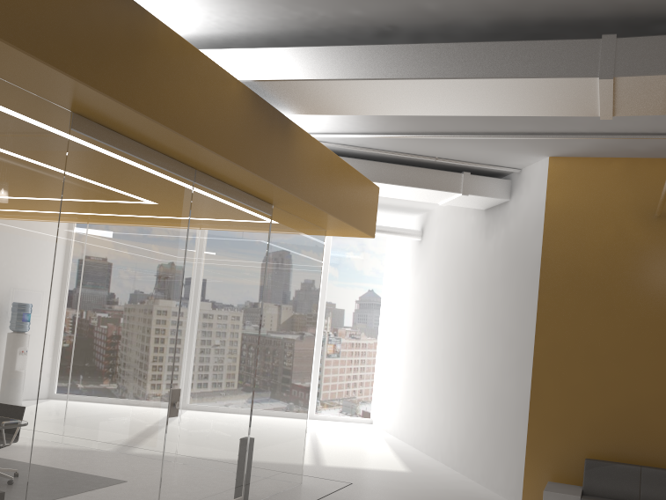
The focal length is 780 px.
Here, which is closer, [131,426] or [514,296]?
[131,426]

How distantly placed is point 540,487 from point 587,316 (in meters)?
2.22

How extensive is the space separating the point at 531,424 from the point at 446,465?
3.08 meters

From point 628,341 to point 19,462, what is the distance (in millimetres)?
7293

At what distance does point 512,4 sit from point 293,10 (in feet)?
5.65

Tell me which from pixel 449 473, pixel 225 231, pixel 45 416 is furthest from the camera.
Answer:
pixel 449 473

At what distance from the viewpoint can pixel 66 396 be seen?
5.46 m

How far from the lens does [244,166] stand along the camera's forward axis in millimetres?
6790

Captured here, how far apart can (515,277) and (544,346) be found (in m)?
1.24

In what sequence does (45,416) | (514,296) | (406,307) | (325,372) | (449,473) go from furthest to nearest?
(325,372) → (406,307) → (449,473) → (514,296) → (45,416)

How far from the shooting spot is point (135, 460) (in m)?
6.31

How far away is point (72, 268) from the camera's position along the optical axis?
5.47 meters

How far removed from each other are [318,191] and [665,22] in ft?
12.6

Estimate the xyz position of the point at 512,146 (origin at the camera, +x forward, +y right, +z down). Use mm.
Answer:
(9898, 2255, -1296)

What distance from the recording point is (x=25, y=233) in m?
5.01

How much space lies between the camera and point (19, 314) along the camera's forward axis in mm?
4983

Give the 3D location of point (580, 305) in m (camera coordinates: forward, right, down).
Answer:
(9.84, 3.11, 0.71)

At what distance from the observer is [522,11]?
601 centimetres

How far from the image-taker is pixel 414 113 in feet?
23.8

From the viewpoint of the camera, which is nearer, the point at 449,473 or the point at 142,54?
the point at 142,54

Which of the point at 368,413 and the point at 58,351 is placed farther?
the point at 368,413

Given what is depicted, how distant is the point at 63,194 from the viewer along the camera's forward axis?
5349 mm

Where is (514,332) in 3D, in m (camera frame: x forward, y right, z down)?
(10.60, 2.46, 1.12)
